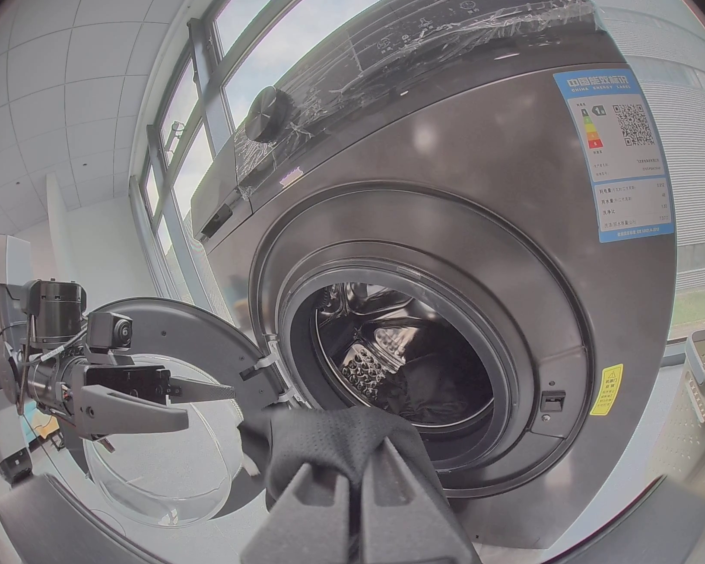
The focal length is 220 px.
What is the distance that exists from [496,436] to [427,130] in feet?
0.940

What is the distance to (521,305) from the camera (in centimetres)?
14.6

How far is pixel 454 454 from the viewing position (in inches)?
9.08

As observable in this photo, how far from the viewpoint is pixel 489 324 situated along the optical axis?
160mm

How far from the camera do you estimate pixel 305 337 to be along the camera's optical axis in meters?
0.363

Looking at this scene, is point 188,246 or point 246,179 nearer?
point 246,179

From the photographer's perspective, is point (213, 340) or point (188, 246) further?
point (188, 246)

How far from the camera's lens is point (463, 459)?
21.2 centimetres

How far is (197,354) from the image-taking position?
293mm

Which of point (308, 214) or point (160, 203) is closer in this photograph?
point (308, 214)

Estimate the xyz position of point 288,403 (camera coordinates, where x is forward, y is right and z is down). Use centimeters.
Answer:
(37.6, -12.1, 22.6)

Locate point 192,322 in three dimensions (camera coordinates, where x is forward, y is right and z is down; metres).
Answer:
(0.296, -0.245, 0.059)

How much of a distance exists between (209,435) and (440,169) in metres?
0.459

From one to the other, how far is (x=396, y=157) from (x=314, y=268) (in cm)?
14.3

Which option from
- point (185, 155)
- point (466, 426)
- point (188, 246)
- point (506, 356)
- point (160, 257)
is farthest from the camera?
point (160, 257)

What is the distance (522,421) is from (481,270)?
159 millimetres

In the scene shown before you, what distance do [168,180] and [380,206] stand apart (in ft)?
10.004

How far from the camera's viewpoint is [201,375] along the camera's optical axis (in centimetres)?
29.4

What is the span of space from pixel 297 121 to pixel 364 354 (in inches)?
22.43

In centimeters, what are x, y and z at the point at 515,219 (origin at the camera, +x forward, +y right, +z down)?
(12.6, 10.6, -4.3)

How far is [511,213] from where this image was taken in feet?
0.415

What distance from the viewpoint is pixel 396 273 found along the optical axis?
0.193 meters

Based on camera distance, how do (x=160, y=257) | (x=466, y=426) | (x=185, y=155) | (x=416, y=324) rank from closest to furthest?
(x=466, y=426)
(x=416, y=324)
(x=185, y=155)
(x=160, y=257)
